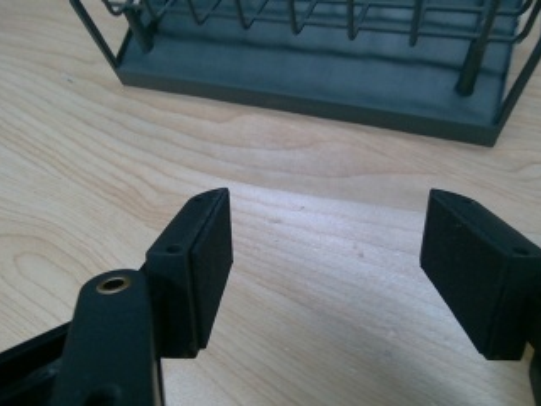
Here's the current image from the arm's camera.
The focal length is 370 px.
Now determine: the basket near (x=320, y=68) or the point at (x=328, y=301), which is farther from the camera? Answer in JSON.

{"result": "basket near (x=320, y=68)"}

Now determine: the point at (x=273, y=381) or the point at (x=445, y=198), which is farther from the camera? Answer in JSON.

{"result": "point at (x=273, y=381)"}

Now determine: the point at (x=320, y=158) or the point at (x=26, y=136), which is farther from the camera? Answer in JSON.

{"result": "point at (x=26, y=136)"}

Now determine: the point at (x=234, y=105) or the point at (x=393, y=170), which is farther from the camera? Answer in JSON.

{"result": "point at (x=234, y=105)"}

